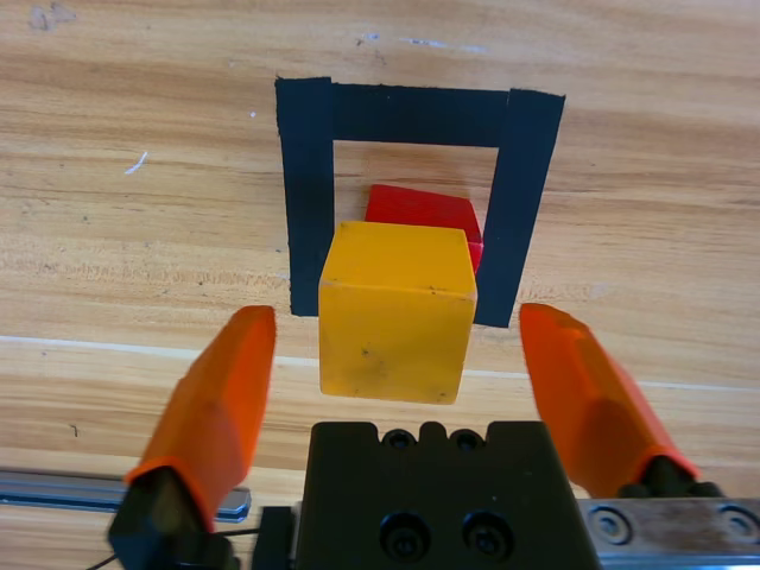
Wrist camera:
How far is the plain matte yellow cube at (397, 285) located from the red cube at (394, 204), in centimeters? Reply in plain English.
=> The distance of the plain matte yellow cube at (397, 285) from the red cube at (394, 204) is about 6.5 centimeters.
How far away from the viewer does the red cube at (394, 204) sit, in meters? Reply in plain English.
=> The distance between the lens and the red cube at (394, 204) is 0.175 meters.
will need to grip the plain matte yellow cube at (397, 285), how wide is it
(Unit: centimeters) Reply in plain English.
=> The physical width of the plain matte yellow cube at (397, 285) comes out to 4.0 centimeters.
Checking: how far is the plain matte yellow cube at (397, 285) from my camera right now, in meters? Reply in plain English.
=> The plain matte yellow cube at (397, 285) is at a depth of 0.118 meters.
